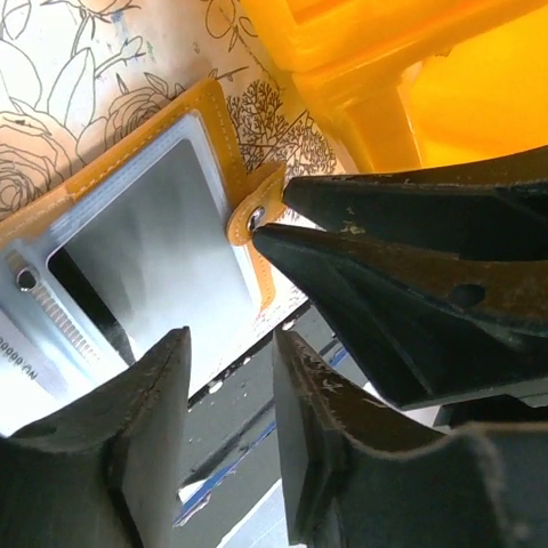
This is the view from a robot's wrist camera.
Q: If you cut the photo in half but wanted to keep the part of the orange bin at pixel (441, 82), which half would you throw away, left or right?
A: left
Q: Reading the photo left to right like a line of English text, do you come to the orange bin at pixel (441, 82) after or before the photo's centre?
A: after
